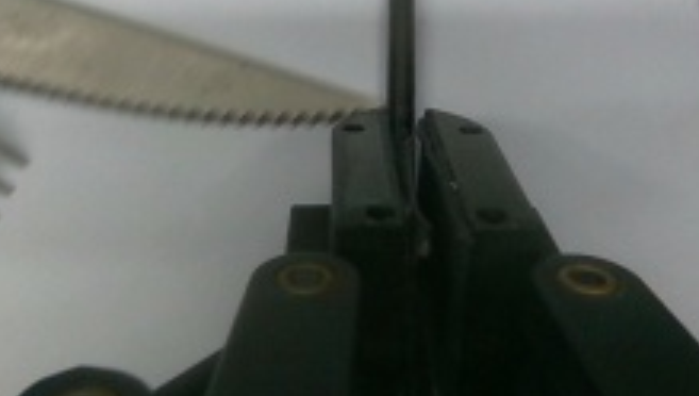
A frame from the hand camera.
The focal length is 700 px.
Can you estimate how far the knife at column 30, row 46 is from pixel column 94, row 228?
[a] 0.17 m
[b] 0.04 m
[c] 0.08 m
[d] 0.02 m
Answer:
[b]
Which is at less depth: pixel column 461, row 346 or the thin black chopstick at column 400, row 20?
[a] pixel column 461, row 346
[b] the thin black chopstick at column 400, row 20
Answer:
[a]
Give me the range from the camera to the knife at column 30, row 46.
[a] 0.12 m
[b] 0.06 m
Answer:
[a]
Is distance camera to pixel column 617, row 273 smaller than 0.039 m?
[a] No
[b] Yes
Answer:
[a]
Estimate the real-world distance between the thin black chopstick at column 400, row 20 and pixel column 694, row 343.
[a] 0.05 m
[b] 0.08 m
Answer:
[b]
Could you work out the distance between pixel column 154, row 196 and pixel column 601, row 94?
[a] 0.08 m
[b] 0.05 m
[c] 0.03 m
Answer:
[a]
